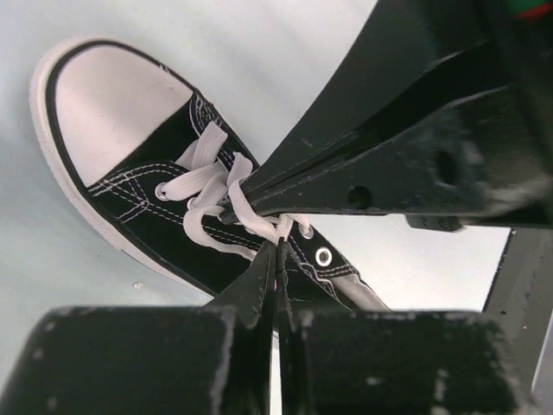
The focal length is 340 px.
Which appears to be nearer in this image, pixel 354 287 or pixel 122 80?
pixel 122 80

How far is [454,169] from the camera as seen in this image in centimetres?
6.6

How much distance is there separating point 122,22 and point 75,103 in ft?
0.252

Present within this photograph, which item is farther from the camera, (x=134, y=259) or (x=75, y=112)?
(x=134, y=259)

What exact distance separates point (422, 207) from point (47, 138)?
0.155 m

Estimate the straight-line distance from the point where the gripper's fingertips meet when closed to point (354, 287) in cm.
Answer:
5.9

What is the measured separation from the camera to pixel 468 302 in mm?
340

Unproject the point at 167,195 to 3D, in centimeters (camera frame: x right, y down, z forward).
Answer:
(-5.4, -0.7, 16.1)

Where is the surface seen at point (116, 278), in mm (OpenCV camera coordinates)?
(-91, 38, 188)

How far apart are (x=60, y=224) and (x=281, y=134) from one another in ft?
0.479

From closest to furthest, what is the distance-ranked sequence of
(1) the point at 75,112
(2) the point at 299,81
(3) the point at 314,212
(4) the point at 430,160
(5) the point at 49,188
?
(4) the point at 430,160
(3) the point at 314,212
(1) the point at 75,112
(5) the point at 49,188
(2) the point at 299,81

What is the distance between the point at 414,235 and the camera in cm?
30.3

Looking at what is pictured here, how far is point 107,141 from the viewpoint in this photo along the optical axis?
5.91 inches

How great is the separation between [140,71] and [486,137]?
0.151m

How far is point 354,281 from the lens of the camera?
0.599ft

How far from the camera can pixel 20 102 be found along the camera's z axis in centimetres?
16.8

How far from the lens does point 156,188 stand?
6.31 inches

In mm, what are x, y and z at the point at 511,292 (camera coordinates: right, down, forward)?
(258, 92, 372)

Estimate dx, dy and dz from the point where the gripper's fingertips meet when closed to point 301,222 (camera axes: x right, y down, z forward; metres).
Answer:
(0.012, -0.012, 0.015)

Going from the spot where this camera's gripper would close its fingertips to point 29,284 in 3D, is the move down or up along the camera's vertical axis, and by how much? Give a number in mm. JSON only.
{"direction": "down", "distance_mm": 20}

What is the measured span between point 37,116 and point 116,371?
156mm

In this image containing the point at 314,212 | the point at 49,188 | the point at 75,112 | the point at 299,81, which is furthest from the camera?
the point at 299,81

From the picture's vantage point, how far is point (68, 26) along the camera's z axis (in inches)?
7.03

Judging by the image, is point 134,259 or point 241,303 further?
point 134,259

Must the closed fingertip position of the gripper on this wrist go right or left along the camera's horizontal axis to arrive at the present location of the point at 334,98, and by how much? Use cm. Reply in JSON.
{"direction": "right", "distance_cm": 1.8}

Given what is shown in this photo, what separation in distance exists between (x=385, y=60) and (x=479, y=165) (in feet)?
0.103

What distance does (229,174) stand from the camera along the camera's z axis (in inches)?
6.33
